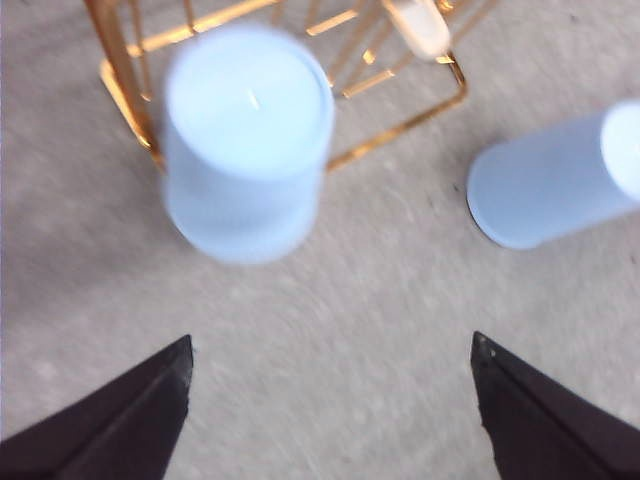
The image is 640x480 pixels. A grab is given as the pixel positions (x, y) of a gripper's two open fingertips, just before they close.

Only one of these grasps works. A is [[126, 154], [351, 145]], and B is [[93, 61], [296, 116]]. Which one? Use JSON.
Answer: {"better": "A", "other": "finger_hits_object"}

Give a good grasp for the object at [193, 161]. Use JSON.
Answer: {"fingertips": [[140, 135], [338, 174]]}

